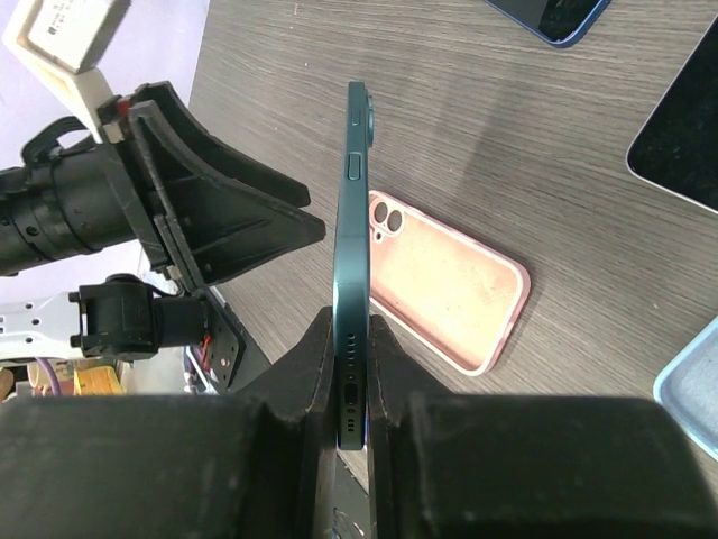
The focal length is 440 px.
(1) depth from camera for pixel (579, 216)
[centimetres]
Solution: 23.1cm
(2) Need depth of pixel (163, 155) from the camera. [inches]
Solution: 8.5in
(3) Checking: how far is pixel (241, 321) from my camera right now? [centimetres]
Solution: 50.8cm
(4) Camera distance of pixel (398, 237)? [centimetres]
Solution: 32.6cm
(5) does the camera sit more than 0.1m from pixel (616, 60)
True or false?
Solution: True
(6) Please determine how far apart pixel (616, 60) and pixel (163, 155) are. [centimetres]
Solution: 23.2cm
